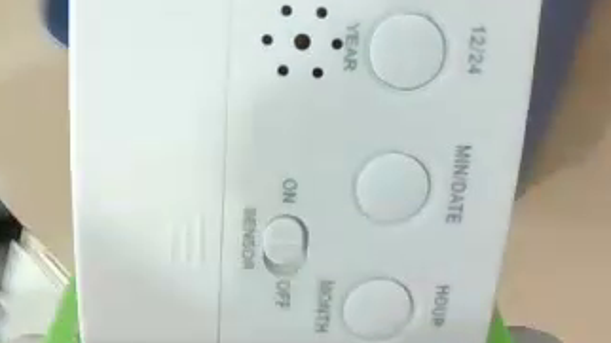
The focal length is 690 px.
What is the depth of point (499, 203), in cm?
9.9
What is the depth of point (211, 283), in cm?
10.1
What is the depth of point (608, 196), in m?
0.332
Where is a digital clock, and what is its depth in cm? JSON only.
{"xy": [298, 99], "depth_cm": 9.5}
